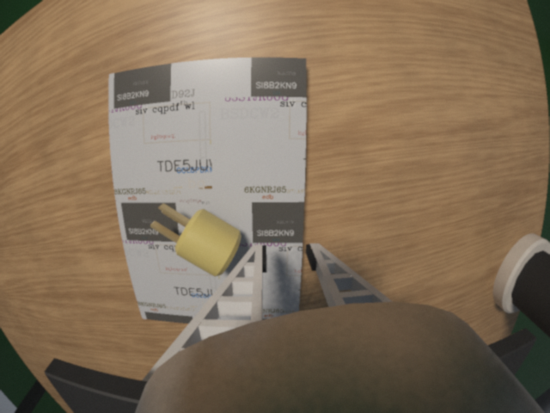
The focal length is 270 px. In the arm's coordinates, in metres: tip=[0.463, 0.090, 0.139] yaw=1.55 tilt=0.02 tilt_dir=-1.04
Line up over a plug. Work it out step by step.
Plug: at (202, 239)
Spot straight below the gripper: (281, 220)
Gap right in the image ≈ -0.043 m
Gap up in the image ≈ 0.001 m
Image right, in the arm's axes = (cos(yaw), sin(yaw)) = (cos(1.55), sin(1.55)) = (0.021, 1.000)
Image up, in the arm's axes = (-sin(yaw), cos(yaw)) = (-1.000, 0.021)
Move = gap right × image right + gap up × image up = -0.043 × (0.021, 1.000) + 0.001 × (-1.000, 0.021) = (-0.002, -0.043) m
Target = tip + move = (0.463, 0.090) + (-0.002, -0.043) = (0.461, 0.047) m
Distance to move = √((-0.002)² + (-0.043)²) = 0.043 m
Lined up already (within 0.02 m)? 0.043 ≥ 0.02, so no
